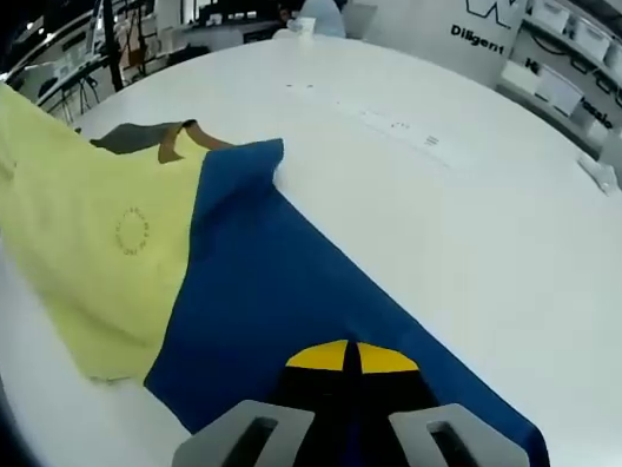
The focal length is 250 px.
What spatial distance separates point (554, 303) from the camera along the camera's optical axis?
124mm

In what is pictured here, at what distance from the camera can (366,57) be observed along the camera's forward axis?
20.52 inches

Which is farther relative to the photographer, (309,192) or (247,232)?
(309,192)

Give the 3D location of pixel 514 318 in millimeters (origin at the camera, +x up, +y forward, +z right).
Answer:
(-61, 123, 138)

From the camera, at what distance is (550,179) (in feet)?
0.78

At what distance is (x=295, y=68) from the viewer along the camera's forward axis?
0.40 metres

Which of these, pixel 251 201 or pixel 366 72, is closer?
pixel 251 201

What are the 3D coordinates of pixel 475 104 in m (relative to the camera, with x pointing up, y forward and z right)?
(0.267, 0.377, 0.326)

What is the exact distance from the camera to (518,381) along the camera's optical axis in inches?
3.75

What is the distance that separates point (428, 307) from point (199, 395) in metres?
0.14

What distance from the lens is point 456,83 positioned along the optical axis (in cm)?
47.3

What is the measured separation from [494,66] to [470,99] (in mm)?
1949

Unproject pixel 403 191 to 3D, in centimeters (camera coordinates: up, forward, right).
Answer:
(3.5, 19.4, 7.6)

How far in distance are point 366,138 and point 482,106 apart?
1.185 ft

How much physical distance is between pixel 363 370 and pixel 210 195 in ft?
0.49

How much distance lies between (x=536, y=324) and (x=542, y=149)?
40.7cm

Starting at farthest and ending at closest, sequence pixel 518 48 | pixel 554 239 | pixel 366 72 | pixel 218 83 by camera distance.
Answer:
pixel 518 48 → pixel 366 72 → pixel 218 83 → pixel 554 239

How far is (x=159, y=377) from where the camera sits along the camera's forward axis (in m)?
0.10

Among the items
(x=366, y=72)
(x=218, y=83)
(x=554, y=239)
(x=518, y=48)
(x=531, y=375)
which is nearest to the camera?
(x=531, y=375)

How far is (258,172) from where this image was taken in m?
0.18

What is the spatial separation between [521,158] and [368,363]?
0.37m

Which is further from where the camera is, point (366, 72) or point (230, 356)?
point (366, 72)

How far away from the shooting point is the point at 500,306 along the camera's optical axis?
13.0 centimetres
